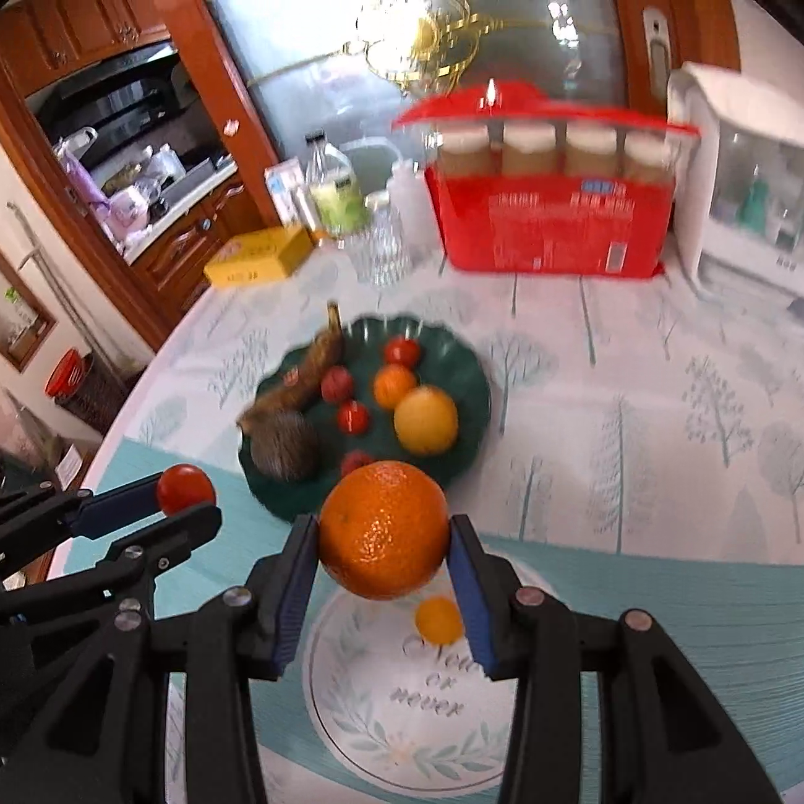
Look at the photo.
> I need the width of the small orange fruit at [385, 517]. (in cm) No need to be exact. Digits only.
4
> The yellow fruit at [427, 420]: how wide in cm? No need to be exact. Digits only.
5
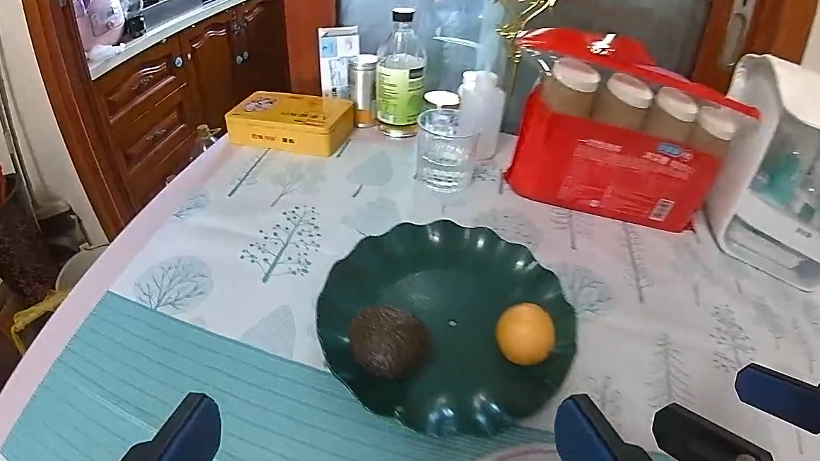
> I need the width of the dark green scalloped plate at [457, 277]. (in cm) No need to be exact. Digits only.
24
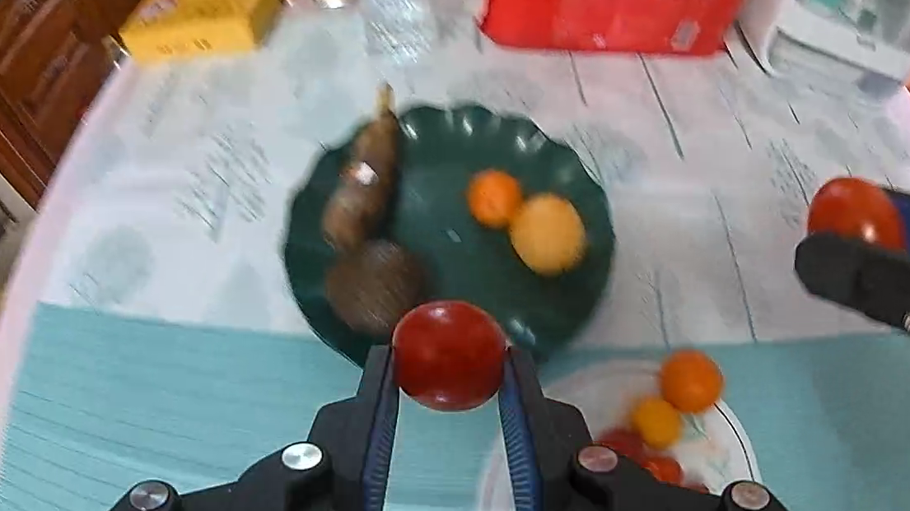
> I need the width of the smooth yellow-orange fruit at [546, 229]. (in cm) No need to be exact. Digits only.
5
